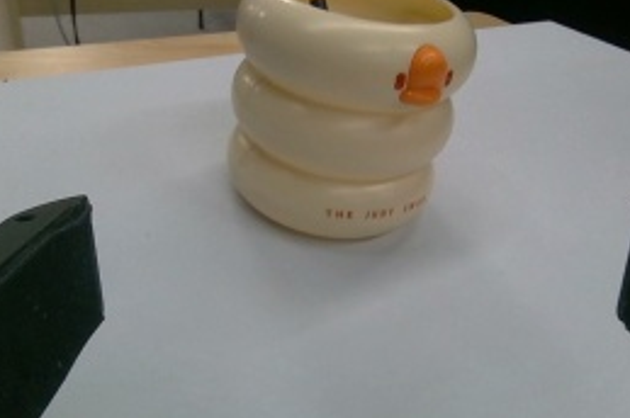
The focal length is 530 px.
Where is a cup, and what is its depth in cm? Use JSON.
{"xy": [351, 71], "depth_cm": 19.1}
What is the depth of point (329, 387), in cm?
18.1
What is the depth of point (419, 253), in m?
0.24
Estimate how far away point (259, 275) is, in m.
0.22
